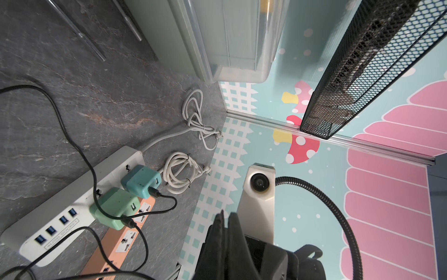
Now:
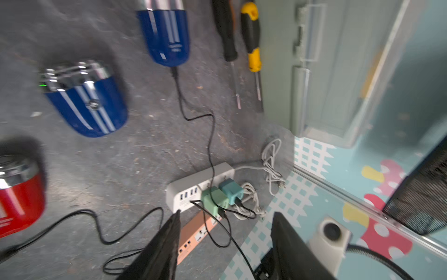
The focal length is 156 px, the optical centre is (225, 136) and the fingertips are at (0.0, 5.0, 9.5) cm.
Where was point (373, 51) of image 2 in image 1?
out of view
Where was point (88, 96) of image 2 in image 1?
out of view
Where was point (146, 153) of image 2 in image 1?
out of view
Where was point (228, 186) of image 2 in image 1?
[135, 178]
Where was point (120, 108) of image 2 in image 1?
out of view
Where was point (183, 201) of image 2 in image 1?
[52, 241]
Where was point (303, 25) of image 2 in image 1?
out of view
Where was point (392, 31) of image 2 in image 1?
out of view
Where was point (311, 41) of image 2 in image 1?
out of view
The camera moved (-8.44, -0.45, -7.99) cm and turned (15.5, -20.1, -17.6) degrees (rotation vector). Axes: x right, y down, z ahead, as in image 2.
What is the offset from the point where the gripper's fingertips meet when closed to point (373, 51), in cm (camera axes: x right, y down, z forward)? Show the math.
Match in image 1: out of view, so can't triangulate
Estimated depth ≈ 20.1 cm
Right of the camera ≈ 19.1 cm
Down from the camera ≈ -10.2 cm
Offset = (right, down, depth) - fingertips = (19.1, -10.2, 20.1) - (0.0, 5.0, 9.5) = (19.1, -15.2, 10.6) cm
Between the fingers? no
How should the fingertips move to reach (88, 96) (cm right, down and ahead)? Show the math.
Match in image 1: out of view, so can't triangulate
Estimated depth ≈ 14.5 cm
Right of the camera ≈ -12.8 cm
Down from the camera ≈ -3.4 cm
Offset = (right, down, depth) - fingertips = (-12.8, -3.4, 14.5) - (0.0, 5.0, 9.5) = (-12.8, -8.4, 5.0) cm
Between the fingers? no
